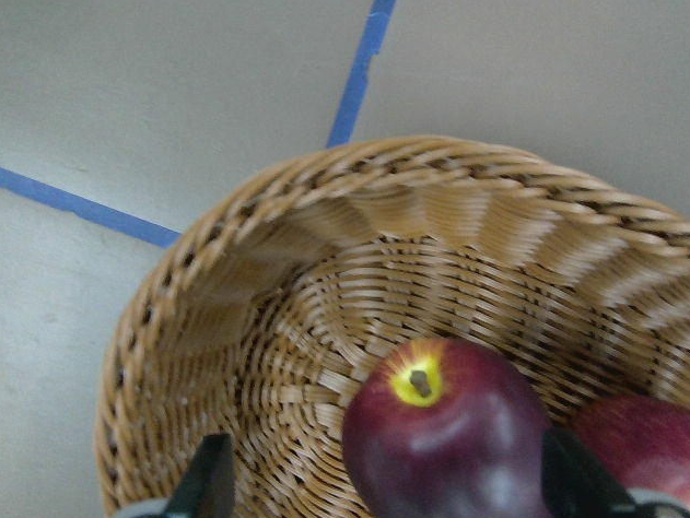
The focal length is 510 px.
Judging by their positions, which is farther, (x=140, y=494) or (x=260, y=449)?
(x=260, y=449)

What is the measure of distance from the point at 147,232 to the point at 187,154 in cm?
4.3

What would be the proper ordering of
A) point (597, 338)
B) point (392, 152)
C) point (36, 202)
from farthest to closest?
point (36, 202), point (597, 338), point (392, 152)

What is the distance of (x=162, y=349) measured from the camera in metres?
0.19

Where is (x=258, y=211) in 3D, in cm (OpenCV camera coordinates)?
(-3.0, -1.6, 17.6)

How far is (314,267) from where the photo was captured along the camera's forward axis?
23.4cm

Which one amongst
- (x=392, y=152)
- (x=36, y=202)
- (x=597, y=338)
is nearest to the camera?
(x=392, y=152)

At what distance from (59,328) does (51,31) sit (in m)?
0.15

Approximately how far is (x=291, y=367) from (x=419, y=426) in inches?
3.14

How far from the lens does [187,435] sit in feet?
0.72

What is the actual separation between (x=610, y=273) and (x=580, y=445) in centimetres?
9.9

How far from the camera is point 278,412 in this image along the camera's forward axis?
245 millimetres

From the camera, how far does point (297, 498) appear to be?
0.816 feet

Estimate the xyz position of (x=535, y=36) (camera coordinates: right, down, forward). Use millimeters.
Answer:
(88, -103, 235)

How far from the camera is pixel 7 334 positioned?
260mm

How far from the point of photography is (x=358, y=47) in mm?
240

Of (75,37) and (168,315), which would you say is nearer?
(168,315)

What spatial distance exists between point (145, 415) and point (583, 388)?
0.19 meters

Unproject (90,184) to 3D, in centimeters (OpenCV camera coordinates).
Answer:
(-12.6, -3.7, 25.2)

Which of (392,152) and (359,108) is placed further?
(359,108)

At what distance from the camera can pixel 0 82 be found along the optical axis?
0.25 metres

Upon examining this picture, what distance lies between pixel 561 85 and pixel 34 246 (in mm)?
269

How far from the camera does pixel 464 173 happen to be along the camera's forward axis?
172mm
